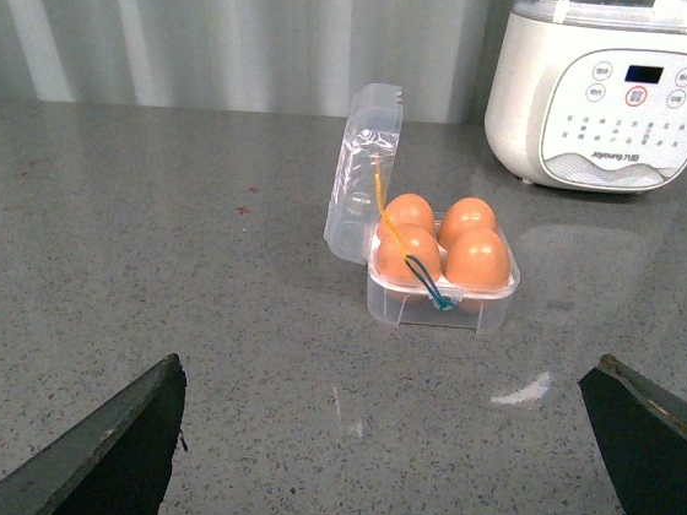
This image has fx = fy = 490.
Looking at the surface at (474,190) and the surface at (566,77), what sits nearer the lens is the surface at (566,77).
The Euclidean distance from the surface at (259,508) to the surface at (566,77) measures 441 mm.
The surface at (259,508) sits 212 mm from the camera.
